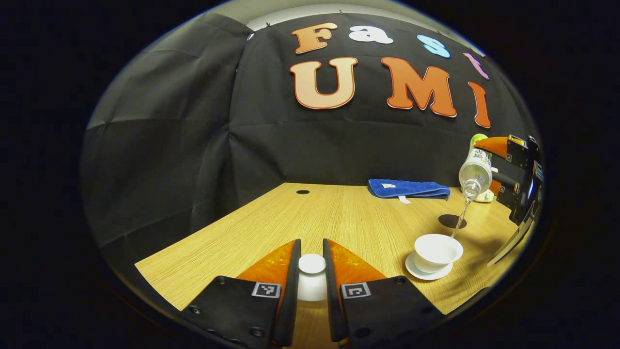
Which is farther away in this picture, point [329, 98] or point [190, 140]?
point [329, 98]
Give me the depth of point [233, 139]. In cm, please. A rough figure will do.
68cm
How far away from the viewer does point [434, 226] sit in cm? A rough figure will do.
29cm
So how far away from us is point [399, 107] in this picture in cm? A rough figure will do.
53cm
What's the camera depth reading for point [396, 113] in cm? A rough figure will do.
54cm
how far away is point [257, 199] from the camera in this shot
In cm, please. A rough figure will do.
53cm
